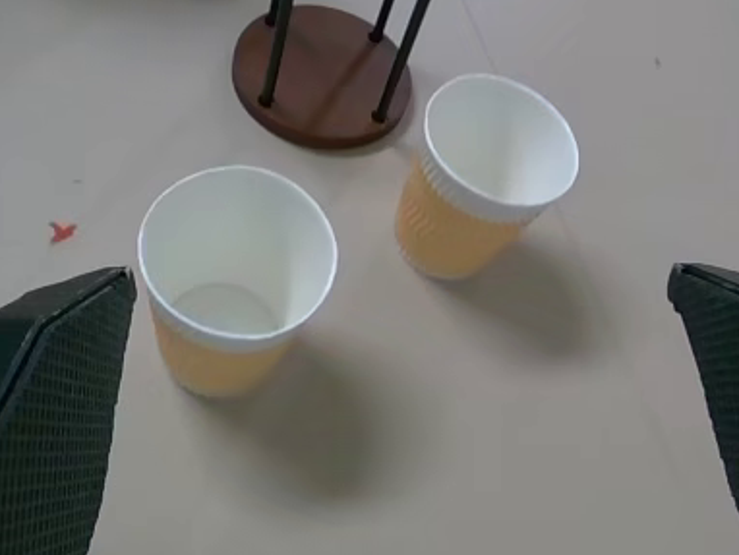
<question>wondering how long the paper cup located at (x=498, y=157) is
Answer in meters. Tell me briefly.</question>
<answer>Measured end to end, the paper cup located at (x=498, y=157) is approximately 0.098 m.</answer>
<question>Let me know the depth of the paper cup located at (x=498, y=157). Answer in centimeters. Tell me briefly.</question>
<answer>The paper cup located at (x=498, y=157) appears at a camera distance of 36.9 cm.</answer>
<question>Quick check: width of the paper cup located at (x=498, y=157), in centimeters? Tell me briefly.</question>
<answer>Measured across, the paper cup located at (x=498, y=157) comes to 6.4 cm.</answer>
